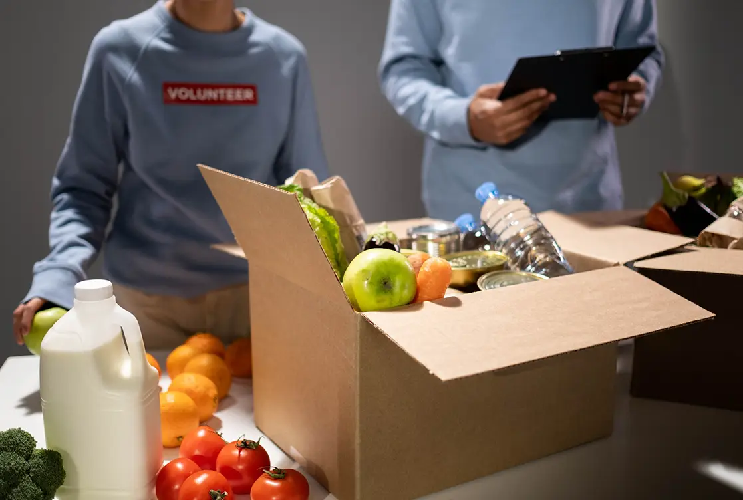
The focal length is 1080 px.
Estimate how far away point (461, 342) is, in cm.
125.1
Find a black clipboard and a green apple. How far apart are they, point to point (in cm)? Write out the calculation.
Black clipboard: pixel (574, 76), depth ≈ 204.6 cm
Green apple: pixel (379, 280), depth ≈ 133.1 cm
Offset across the image ≈ 52.4 cm
Depth offset = 204.6 - 133.1 = 71.5 cm
Distance = sqrt(offset across the image^2 + depth offset^2) = sqrt(52.4^2 + 71.5^2) = 88.6 cm
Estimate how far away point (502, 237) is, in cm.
167.2
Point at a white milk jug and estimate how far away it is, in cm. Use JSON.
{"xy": [100, 399], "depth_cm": 130.1}
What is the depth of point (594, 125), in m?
2.338
